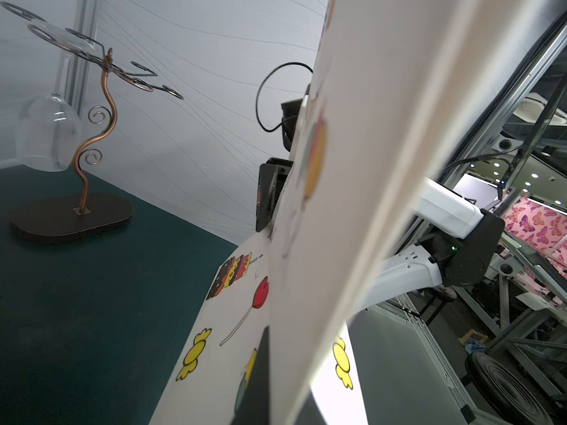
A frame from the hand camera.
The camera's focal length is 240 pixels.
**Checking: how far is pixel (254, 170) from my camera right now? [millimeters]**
693

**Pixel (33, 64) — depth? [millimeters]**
506

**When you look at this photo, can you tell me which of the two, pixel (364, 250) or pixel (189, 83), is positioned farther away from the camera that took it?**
pixel (189, 83)

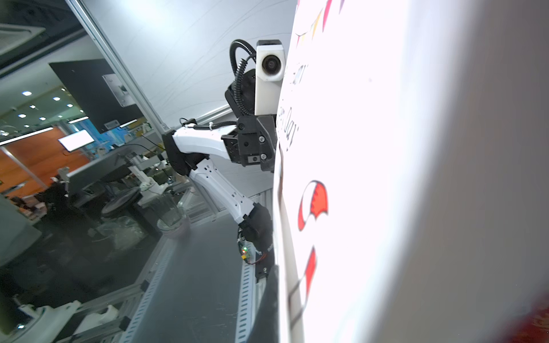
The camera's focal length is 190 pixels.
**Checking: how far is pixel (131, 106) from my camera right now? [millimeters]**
783

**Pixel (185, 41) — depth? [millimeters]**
641

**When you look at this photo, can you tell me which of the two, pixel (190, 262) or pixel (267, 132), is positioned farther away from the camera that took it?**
pixel (190, 262)

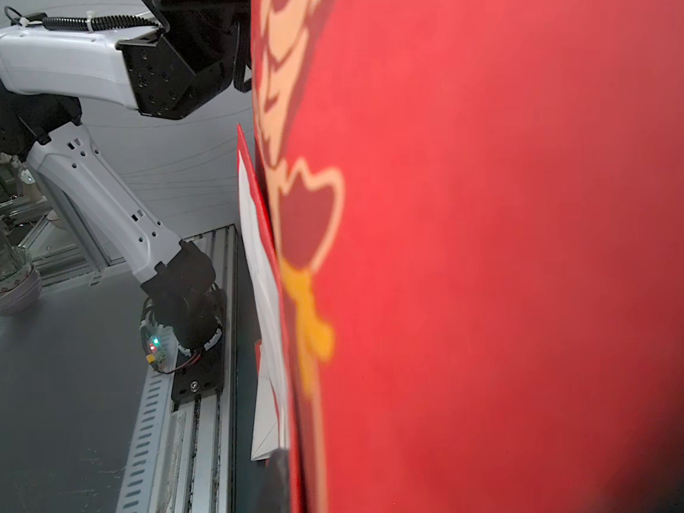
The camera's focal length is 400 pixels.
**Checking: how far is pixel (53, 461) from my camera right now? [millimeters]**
472

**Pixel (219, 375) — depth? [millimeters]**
527

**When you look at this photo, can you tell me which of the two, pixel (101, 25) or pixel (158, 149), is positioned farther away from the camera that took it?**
pixel (158, 149)

